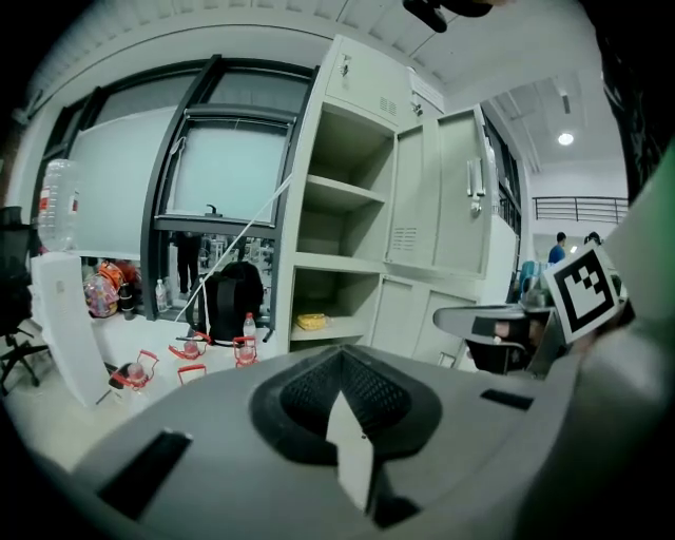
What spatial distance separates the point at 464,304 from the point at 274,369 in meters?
0.368

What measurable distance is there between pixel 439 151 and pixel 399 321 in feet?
1.484

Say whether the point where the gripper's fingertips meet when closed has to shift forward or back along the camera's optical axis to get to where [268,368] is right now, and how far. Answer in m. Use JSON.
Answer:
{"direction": "back", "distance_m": 0.037}

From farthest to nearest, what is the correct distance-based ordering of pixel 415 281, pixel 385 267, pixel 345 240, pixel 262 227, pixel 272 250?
1. pixel 272 250
2. pixel 262 227
3. pixel 345 240
4. pixel 385 267
5. pixel 415 281

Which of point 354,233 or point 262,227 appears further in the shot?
point 262,227

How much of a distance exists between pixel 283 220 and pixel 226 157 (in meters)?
0.623

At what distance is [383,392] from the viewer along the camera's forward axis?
6.7 centimetres

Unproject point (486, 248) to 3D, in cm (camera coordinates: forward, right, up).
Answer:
(23.9, 28.5, 4.0)

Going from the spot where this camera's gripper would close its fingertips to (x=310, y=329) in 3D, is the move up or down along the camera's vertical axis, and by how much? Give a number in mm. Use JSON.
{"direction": "down", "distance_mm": 133}

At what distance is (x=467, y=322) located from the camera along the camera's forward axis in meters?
0.131

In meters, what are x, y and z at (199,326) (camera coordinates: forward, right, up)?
(0.641, -0.714, -0.296)

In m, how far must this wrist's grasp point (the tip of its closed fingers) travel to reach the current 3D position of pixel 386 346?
0.379

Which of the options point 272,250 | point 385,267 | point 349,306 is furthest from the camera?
point 272,250

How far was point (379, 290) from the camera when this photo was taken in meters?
0.440

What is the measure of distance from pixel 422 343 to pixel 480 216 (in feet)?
1.040

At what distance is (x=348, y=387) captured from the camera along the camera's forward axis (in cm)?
9.4

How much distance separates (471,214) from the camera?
261mm

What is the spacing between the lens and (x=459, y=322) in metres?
0.139

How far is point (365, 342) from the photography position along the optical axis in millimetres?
507

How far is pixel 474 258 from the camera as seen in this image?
0.259 metres

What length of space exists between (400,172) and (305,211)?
18.32 inches

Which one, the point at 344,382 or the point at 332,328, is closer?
the point at 344,382

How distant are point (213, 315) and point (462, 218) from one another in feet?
3.227

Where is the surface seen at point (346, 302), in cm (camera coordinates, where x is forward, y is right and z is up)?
(68.6, 3.5, -14.5)

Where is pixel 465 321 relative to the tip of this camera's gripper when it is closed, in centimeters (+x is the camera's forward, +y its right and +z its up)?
(2.3, 12.2, 0.0)

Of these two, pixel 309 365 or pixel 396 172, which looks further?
pixel 396 172

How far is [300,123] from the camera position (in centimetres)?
88.1
